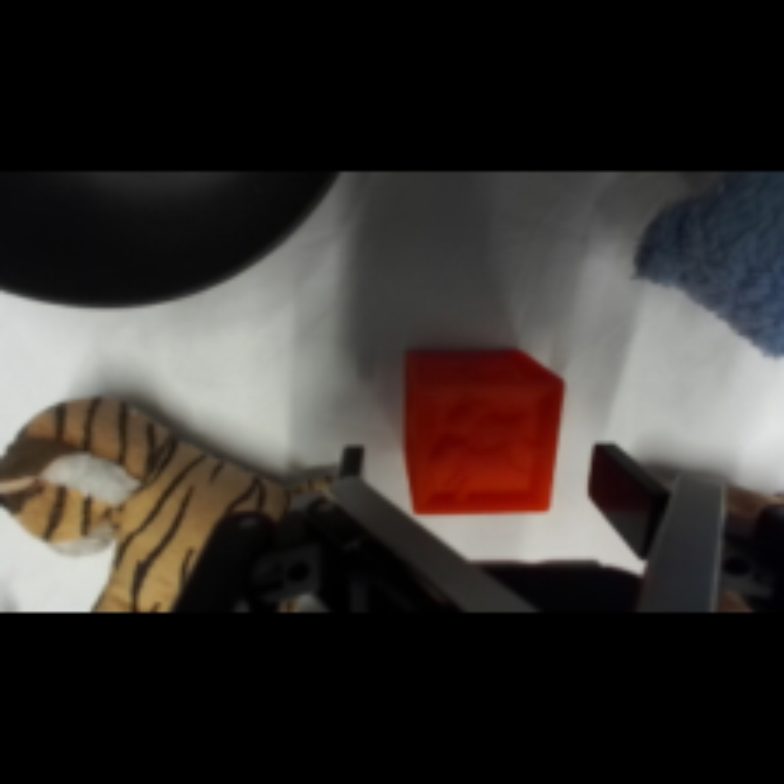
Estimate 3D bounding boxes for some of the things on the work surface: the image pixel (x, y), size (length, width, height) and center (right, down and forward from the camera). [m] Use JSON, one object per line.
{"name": "red block", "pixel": [481, 428], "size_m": [0.059, 0.059, 0.048], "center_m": [0.035, 0.014, 0.188]}

